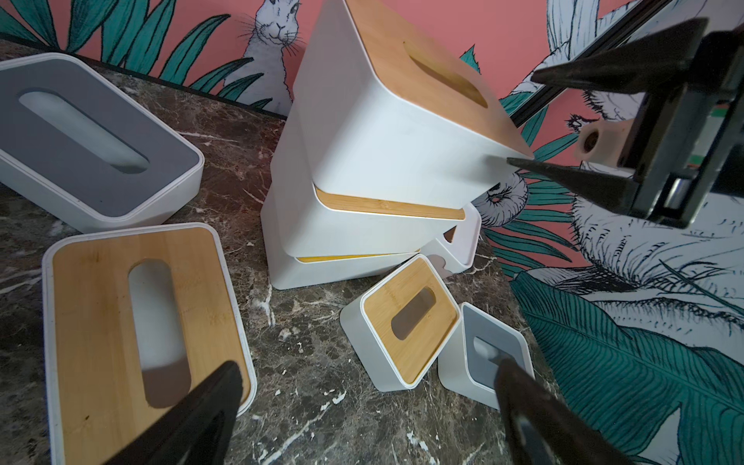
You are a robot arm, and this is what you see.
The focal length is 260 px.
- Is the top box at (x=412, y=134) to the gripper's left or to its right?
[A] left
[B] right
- B
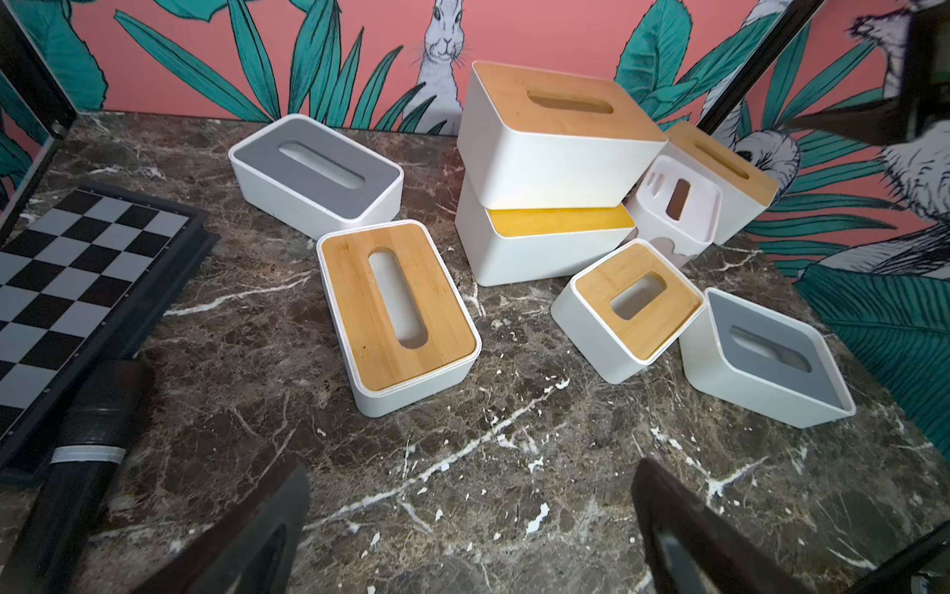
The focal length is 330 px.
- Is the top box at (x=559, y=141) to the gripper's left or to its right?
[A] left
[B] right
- B
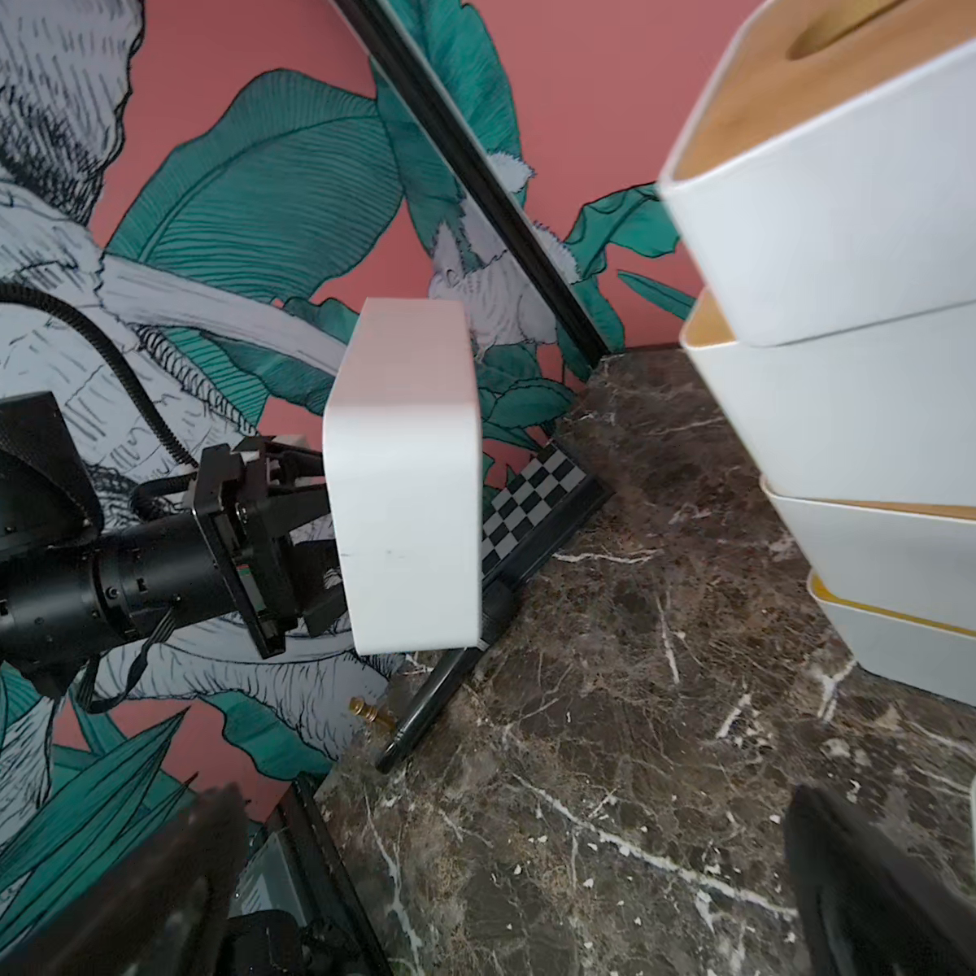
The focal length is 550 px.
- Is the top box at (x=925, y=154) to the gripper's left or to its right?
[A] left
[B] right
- B
